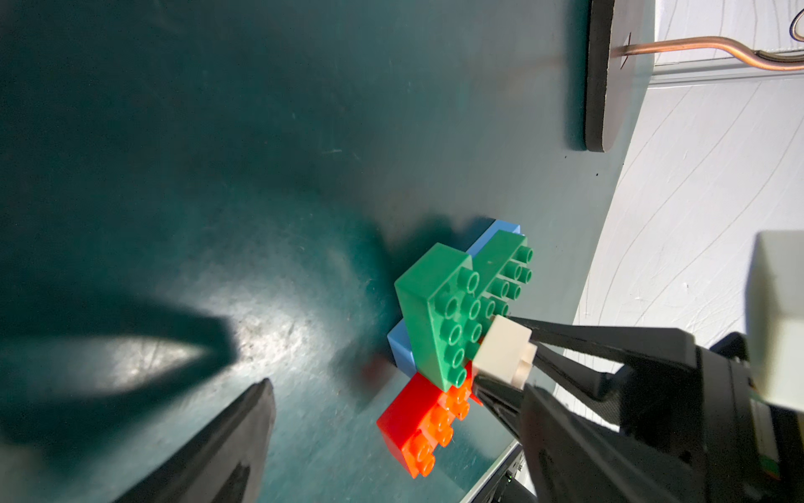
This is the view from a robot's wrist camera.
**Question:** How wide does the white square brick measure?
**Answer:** I'd put it at 3 centimeters.

